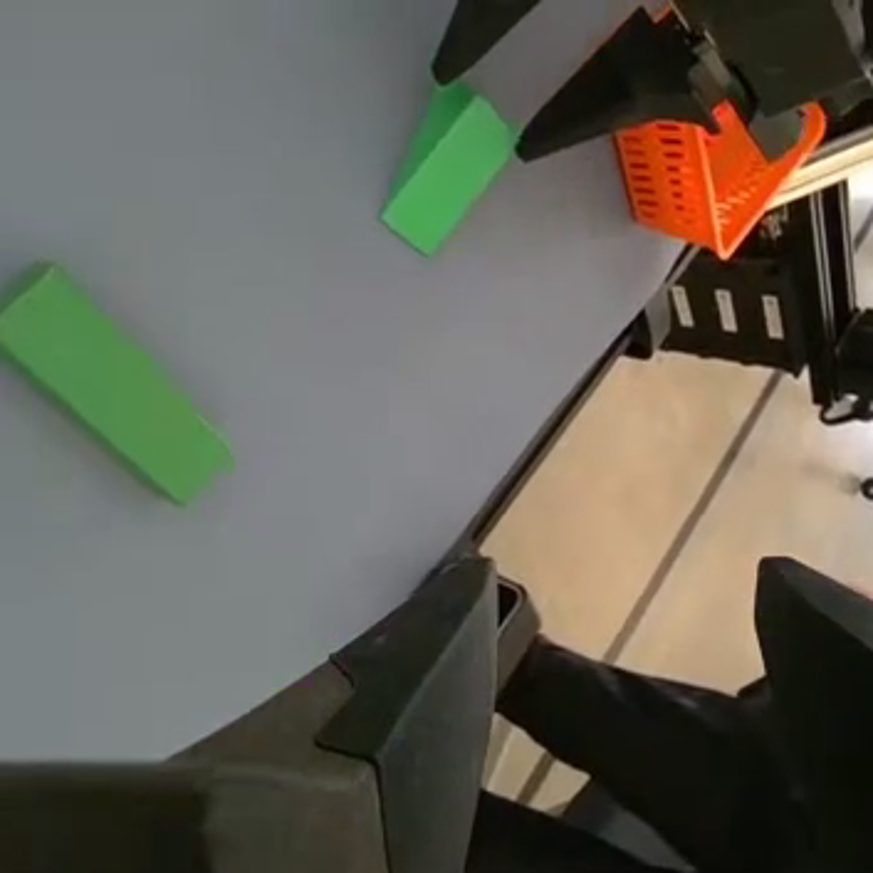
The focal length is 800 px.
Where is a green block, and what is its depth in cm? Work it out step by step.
Position in the image: (48, 330)
Edge pixels: (13, 294), (208, 484)
Size in the image = √((208 - 13)² + (484 - 294)²) = 272 px
Actual size ≈ 7.7 cm
Distance from the camera = focal length · actual size / size in the image = 800 · 7.7 / 272 = 22.6 cm
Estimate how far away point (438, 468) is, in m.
0.359
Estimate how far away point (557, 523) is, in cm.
173.2
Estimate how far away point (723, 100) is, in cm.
30.9
